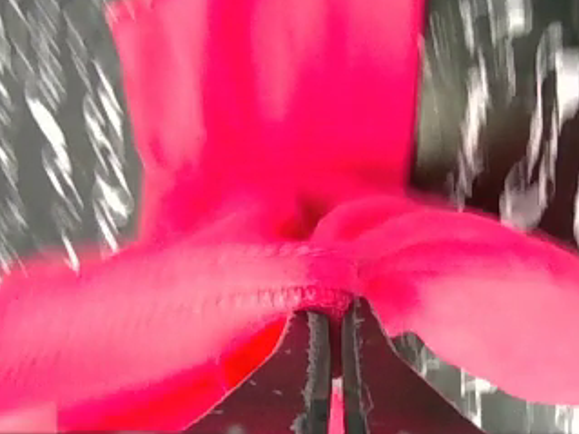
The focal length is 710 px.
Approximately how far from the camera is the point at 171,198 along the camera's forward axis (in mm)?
489

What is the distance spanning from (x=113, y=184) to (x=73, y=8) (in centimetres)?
12.6

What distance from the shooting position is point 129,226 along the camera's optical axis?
0.522 metres

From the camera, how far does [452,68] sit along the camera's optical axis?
39.3 cm

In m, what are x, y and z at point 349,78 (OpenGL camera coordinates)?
(0.036, 0.082, -0.421)

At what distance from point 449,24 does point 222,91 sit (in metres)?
0.149

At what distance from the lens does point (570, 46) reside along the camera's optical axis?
1.188 ft

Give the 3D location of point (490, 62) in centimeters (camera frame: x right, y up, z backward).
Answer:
(11.1, 8.5, -38.3)

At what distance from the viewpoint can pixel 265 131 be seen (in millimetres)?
451

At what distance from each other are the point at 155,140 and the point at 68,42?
10.1 cm

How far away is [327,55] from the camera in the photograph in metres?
0.424

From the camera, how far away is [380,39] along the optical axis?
40.9 centimetres

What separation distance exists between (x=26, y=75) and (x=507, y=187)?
0.361 m

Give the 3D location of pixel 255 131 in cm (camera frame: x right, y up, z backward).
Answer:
(-2.1, 5.4, -45.4)

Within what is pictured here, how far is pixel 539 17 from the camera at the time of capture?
0.367 metres

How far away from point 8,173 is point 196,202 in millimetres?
184

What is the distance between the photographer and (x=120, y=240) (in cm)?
52.9

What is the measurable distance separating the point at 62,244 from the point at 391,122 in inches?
11.11
